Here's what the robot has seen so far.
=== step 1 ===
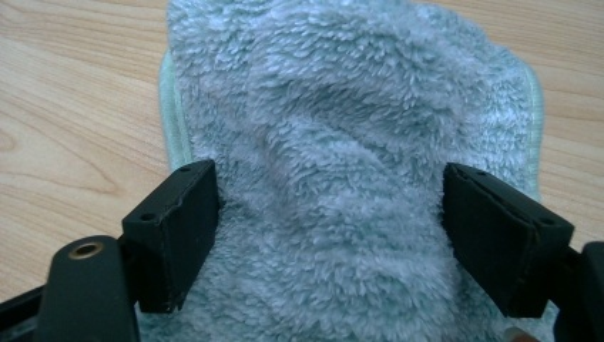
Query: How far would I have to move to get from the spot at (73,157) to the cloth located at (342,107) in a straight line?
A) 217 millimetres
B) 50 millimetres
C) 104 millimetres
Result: C)
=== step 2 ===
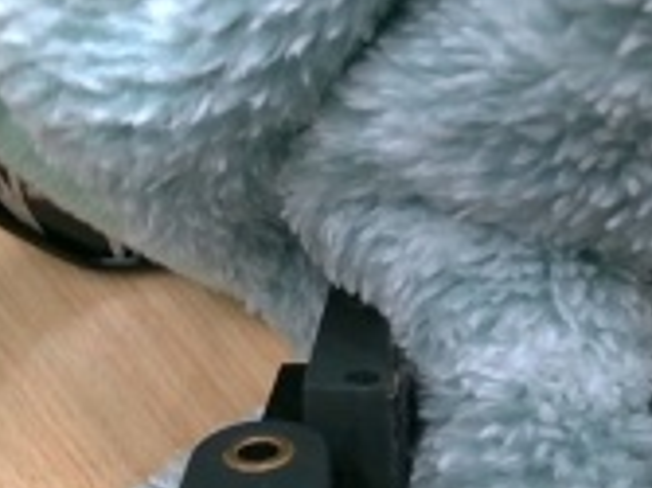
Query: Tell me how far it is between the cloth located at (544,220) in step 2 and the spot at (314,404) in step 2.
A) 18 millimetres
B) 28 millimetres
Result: B)
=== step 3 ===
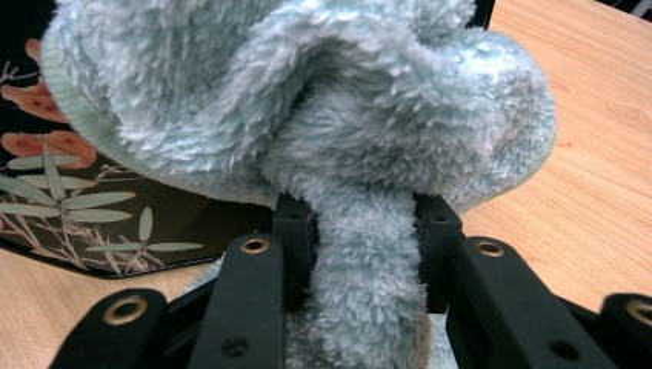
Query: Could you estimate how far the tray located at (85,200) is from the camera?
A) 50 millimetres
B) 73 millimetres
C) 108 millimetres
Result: C)
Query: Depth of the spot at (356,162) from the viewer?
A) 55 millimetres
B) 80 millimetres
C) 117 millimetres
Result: B)
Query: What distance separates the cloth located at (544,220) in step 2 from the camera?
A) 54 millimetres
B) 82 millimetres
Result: B)
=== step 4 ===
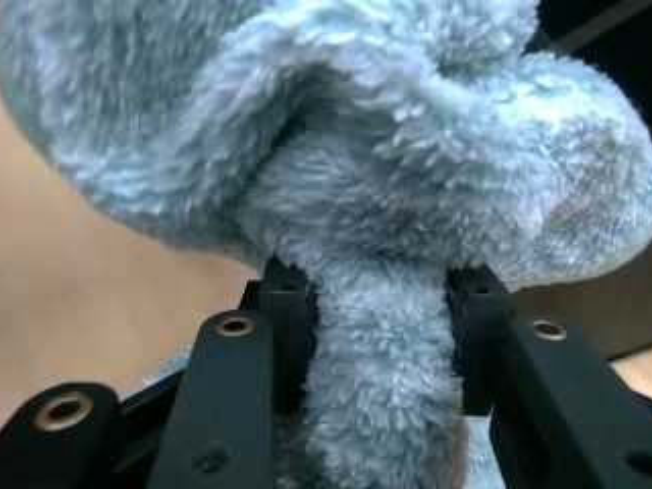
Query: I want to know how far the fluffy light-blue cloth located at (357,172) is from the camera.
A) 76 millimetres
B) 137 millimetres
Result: A)
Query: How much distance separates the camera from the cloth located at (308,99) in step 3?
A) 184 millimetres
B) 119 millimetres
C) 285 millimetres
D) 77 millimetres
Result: D)
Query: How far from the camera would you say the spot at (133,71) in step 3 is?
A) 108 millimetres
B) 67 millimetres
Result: B)
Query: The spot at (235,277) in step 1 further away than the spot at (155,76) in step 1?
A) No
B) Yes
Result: A)
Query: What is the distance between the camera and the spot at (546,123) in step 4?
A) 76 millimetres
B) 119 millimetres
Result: A)
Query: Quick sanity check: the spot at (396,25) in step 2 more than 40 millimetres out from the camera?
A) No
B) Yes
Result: B)
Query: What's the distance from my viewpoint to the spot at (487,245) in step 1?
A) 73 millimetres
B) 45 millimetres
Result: A)
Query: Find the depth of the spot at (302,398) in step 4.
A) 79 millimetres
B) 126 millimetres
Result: A)
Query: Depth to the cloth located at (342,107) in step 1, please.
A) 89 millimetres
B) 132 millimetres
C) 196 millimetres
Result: A)
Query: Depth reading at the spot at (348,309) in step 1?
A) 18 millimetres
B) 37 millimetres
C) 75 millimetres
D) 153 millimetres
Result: C)
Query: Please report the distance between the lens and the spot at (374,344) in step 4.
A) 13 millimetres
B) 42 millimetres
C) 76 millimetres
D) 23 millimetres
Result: C)
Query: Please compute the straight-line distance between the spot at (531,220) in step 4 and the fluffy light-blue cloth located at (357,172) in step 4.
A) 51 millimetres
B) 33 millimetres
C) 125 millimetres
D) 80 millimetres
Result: B)
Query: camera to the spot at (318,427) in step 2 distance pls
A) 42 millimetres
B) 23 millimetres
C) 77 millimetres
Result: C)
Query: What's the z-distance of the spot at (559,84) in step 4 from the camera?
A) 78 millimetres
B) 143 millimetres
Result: A)
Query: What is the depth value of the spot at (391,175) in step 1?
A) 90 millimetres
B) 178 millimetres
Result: A)
